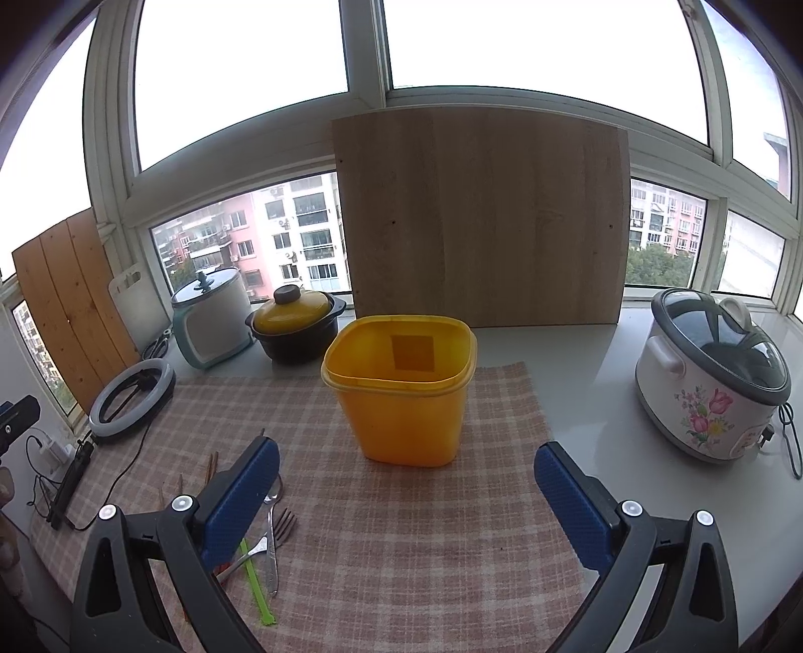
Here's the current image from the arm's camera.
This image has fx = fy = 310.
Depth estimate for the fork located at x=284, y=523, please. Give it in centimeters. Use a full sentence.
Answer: Measured from the camera, the fork located at x=284, y=523 is 28.6 cm away.
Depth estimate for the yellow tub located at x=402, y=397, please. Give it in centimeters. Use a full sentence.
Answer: Measured from the camera, the yellow tub located at x=402, y=397 is 26.2 cm away.
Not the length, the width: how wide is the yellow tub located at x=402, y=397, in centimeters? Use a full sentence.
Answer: From the image, the width of the yellow tub located at x=402, y=397 is estimated at 13.0 cm.
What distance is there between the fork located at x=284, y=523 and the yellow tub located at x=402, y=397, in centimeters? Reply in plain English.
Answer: Straight-line distance, the fork located at x=284, y=523 to the yellow tub located at x=402, y=397: 20.3 cm.
